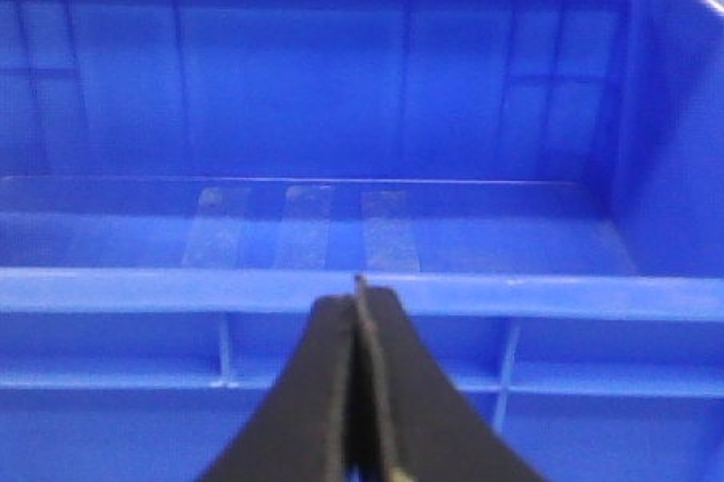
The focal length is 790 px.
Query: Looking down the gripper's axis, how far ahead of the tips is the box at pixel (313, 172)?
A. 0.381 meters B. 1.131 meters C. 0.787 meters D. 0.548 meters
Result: A. 0.381 meters
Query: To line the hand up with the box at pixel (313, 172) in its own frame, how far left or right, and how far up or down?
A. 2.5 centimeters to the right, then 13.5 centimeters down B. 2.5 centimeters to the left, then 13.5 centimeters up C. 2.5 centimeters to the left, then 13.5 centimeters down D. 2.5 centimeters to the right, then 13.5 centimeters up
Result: C. 2.5 centimeters to the left, then 13.5 centimeters down
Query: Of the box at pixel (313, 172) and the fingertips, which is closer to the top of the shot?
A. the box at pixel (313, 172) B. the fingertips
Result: A. the box at pixel (313, 172)
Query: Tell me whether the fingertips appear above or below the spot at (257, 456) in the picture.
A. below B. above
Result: B. above
